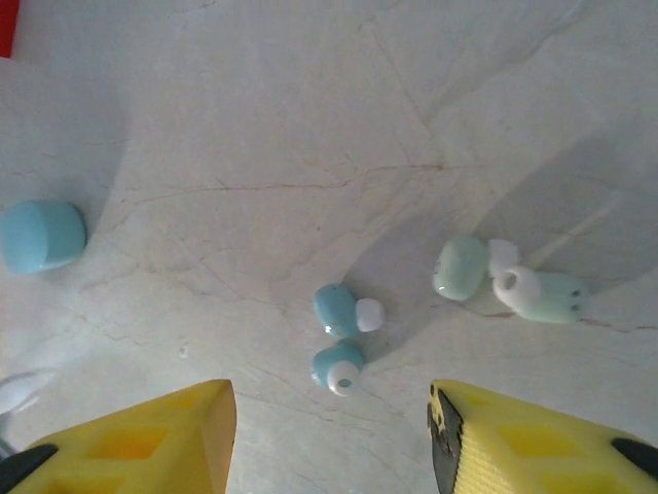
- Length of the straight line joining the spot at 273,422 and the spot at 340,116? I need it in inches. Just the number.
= 5.5
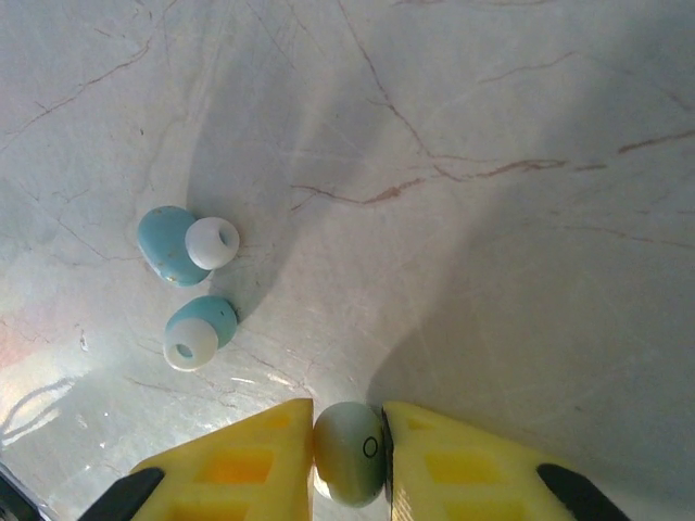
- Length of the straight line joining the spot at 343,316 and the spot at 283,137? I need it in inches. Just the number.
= 1.6
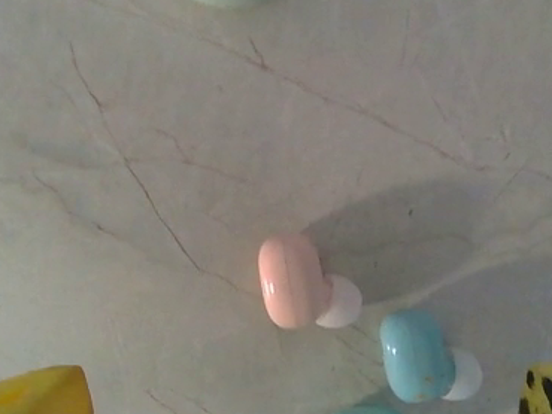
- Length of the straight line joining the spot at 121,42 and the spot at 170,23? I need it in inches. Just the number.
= 0.5
